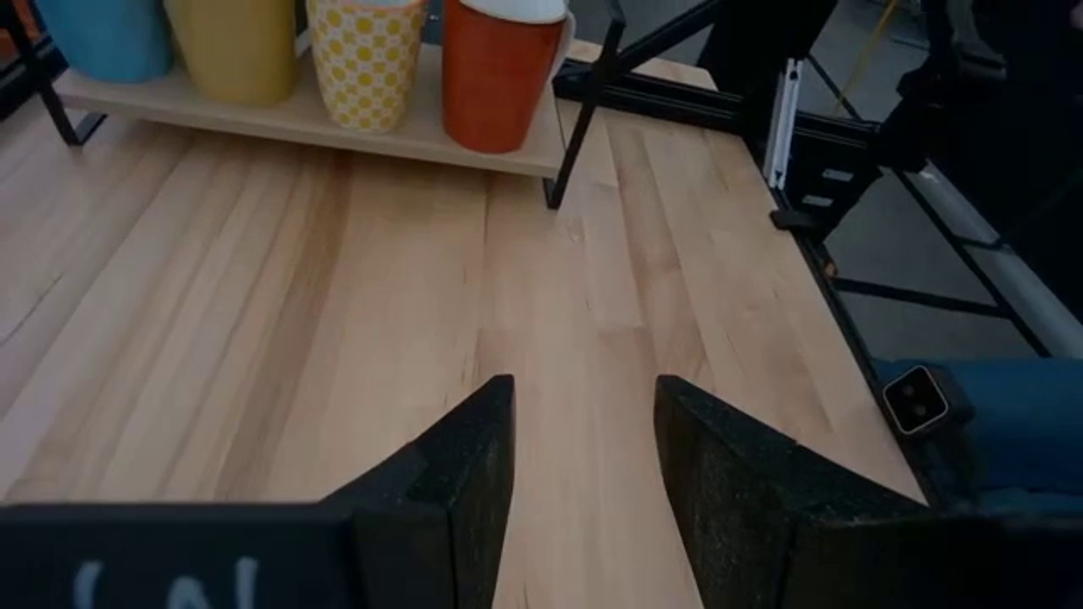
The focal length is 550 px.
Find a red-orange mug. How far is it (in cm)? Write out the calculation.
Location: (500, 68)
Edge pixels: (442, 76), (552, 76)
Size in pixels = 552 - 442 = 110 px
Physical size: about 8.8 cm
Depth = focal length * physical size / size in pixels = 550 * 8.8 / 110 = 44.0 cm
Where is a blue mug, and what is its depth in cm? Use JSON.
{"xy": [109, 34], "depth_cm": 40.1}
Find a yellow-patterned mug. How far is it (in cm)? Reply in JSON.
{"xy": [366, 61], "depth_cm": 40.6}
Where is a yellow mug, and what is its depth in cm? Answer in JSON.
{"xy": [237, 41], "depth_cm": 40.6}
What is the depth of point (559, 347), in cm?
41.4
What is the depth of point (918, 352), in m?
1.850
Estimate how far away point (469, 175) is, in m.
0.526
